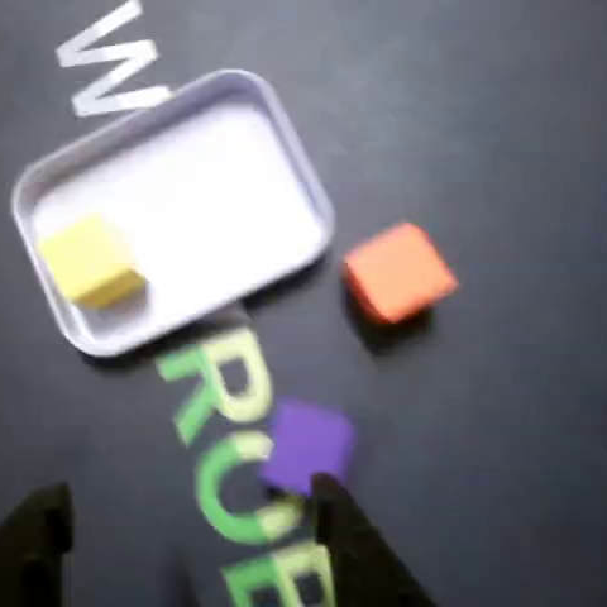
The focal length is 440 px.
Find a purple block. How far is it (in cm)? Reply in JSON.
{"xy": [306, 443], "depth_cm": 16.0}
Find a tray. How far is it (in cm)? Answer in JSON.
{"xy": [288, 271], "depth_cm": 17.8}
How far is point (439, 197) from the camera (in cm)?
18.6
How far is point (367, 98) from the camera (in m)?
0.188
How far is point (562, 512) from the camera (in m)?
0.181
